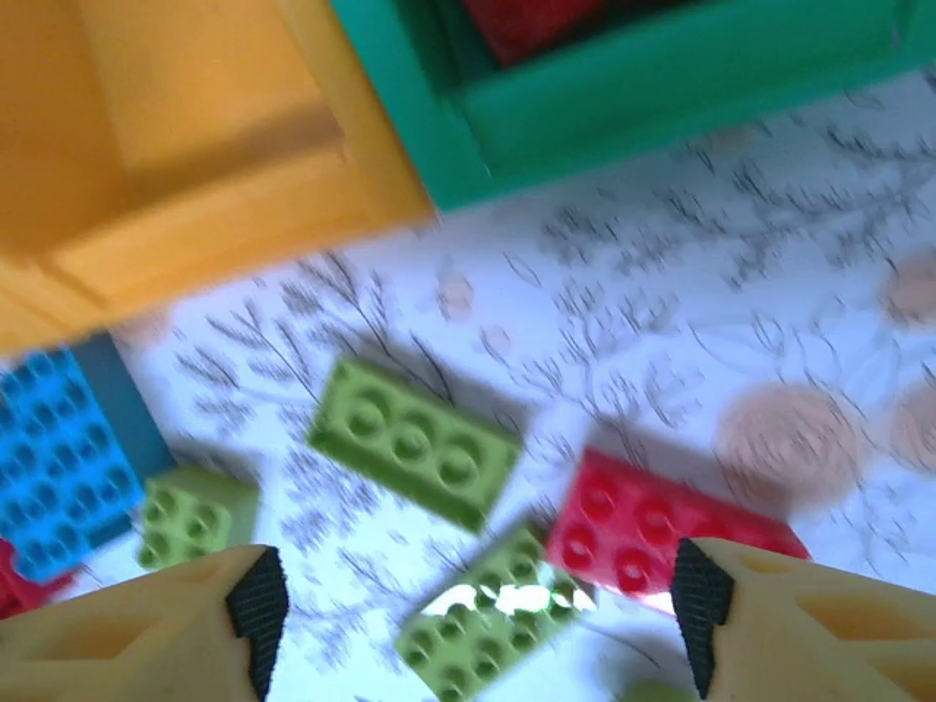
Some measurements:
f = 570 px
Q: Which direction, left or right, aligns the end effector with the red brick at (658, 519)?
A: The red brick at (658, 519) is positioned to the gripper's right.
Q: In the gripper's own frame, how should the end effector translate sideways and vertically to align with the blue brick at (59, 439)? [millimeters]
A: The alignment correction needed for the blue brick at (59, 439) in gripper coordinates is 143 millimeters left and 39 millimeters down.
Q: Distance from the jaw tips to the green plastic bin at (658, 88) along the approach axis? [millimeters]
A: The along-axis distance from the fingertips to the green plastic bin at (658, 88) works out to 58 millimeters.
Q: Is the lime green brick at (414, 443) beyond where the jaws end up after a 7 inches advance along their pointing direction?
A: Nope.
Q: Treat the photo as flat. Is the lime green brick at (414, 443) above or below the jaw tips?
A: The lime green brick at (414, 443) appears above the jaw tips in the photo.
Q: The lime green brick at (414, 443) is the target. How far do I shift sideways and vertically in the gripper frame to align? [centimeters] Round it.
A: The alignment correction needed for the lime green brick at (414, 443) in gripper coordinates is 2 centimeters left and 3 centimeters down.
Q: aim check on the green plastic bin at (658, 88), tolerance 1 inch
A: Nope.
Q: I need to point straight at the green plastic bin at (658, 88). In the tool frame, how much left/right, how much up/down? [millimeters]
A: The in-plane displacement from the gripper axis to the green plastic bin at (658, 88) amounts to 38 millimeters right and 71 millimeters up.
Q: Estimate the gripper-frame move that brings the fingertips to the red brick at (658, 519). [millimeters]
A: In gripper coordinates, the offset from the fingertips to the red brick at (658, 519) is 50 millimeters right, 35 millimeters down and 50 millimeters forward.
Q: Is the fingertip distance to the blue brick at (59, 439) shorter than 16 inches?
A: Yep.
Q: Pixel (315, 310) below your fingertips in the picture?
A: Nope.
